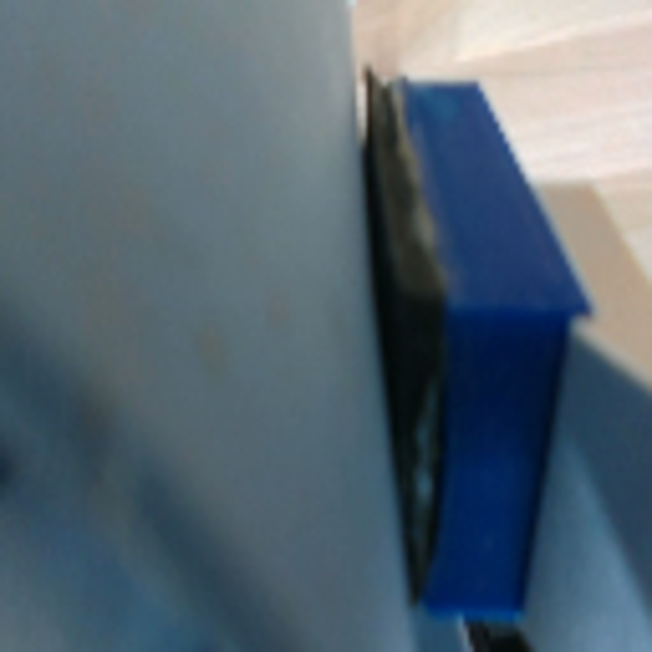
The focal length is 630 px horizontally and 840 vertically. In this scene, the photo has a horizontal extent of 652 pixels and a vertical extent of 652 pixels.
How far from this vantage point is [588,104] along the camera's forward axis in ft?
1.089

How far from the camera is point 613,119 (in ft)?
1.102

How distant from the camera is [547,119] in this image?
0.334 meters

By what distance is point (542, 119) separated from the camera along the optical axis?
1.095ft

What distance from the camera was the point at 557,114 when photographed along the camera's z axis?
333mm

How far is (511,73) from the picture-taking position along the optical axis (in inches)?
12.74

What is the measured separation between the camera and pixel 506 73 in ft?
1.061

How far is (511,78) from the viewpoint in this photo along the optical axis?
1.064 ft
